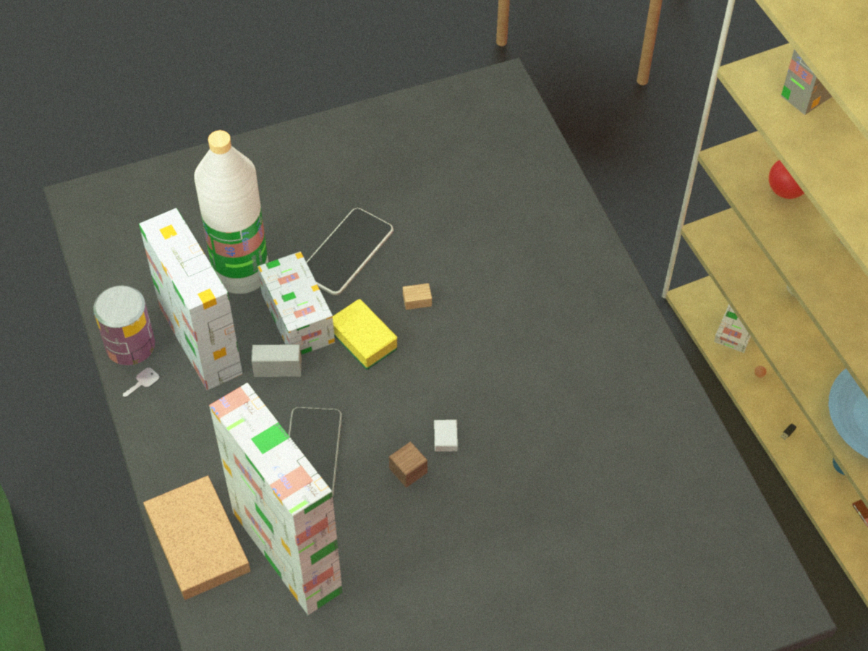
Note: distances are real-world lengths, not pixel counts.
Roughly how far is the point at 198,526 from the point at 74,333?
144.8cm

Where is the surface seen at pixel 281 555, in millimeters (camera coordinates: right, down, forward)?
(-201, 302, 2006)

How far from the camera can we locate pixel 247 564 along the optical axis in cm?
207.5

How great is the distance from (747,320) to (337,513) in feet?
4.296

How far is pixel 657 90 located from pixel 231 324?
6.556 feet

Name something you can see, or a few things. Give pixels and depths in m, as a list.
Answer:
- block (417, 296): 2.332 m
- key (144, 380): 2.265 m

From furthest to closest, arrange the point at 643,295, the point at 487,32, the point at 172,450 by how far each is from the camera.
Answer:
1. the point at 487,32
2. the point at 643,295
3. the point at 172,450

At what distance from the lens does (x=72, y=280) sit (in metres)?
2.371

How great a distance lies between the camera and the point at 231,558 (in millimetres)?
2075

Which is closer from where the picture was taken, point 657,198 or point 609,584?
point 609,584

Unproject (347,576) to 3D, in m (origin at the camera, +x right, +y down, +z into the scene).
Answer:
(-0.119, 0.345, 2.093)

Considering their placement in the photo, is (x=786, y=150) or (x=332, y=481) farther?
(x=786, y=150)

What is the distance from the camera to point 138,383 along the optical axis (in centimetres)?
226.3

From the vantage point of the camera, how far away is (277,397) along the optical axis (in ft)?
7.396

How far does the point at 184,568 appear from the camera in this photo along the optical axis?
2.067m

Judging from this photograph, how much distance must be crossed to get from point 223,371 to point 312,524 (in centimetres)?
44.5

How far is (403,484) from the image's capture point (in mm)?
2171

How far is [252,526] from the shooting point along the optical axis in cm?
207.5
